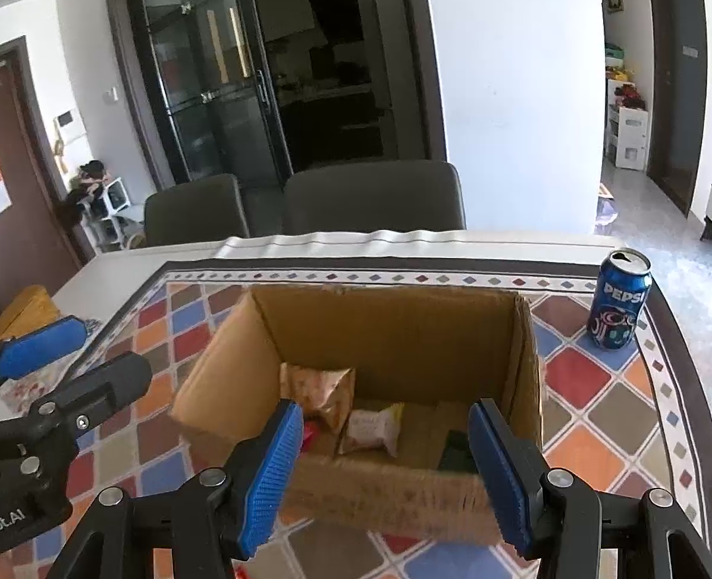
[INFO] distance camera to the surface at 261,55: 131.2 cm
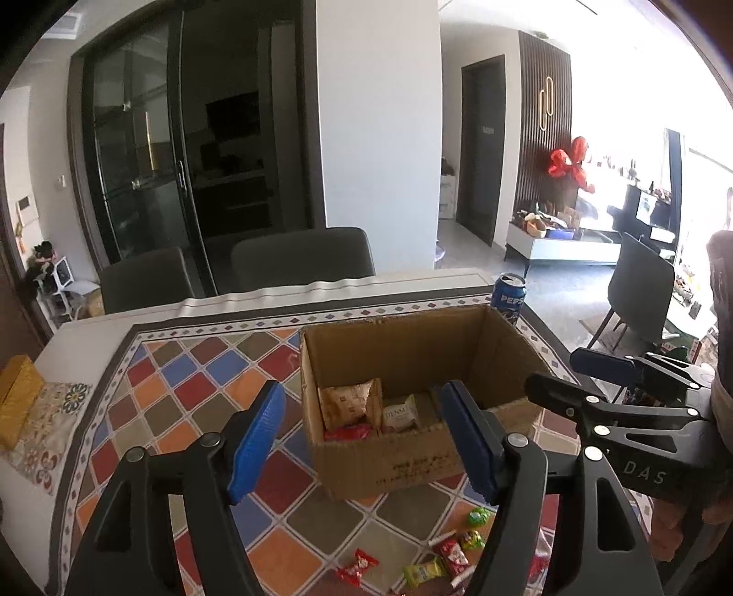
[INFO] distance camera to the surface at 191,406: 37.9 cm
